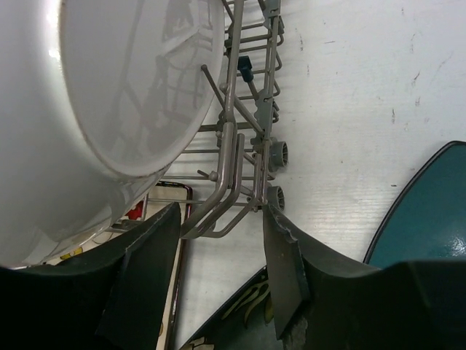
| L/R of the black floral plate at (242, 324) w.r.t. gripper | right |
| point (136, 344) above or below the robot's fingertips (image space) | below |
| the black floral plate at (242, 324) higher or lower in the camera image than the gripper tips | lower |
